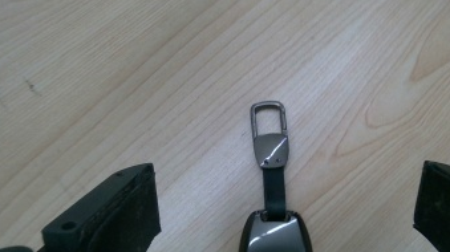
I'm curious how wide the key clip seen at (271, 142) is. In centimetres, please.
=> 2 centimetres.
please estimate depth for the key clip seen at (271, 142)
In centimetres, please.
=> 17 centimetres.
